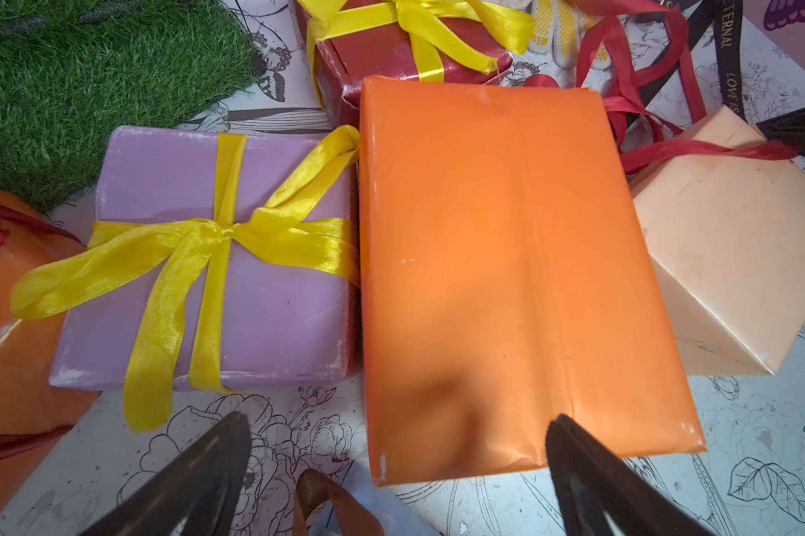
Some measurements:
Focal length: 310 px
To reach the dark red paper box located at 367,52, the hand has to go left.
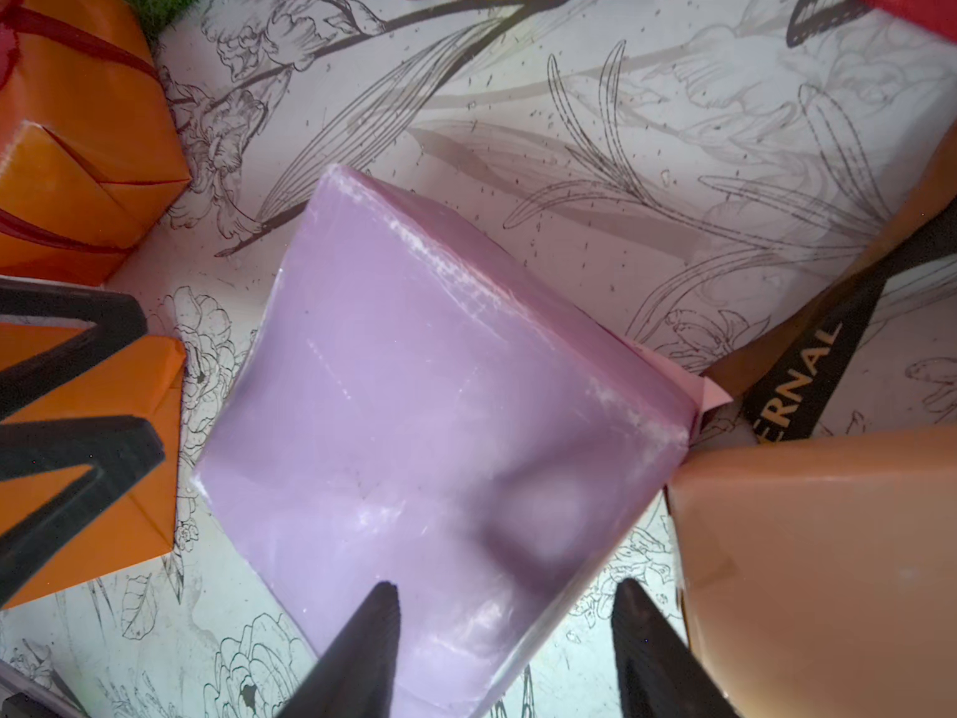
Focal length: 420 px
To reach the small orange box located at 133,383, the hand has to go left.
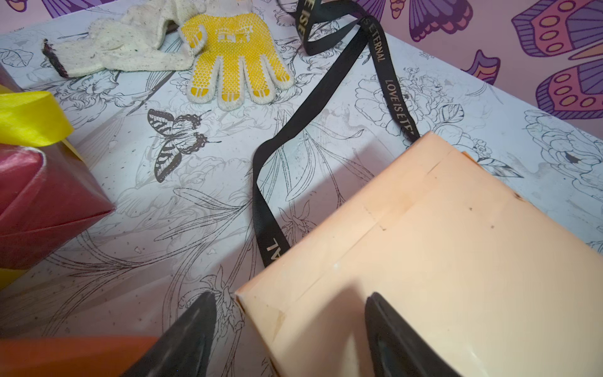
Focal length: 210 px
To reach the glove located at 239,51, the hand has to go left.
